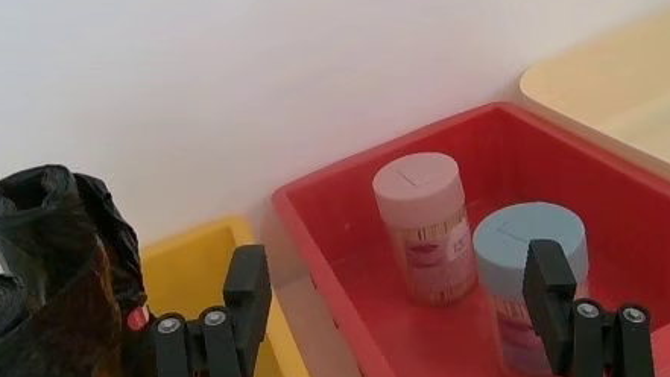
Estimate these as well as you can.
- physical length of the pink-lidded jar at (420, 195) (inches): 4
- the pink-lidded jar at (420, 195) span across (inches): 2
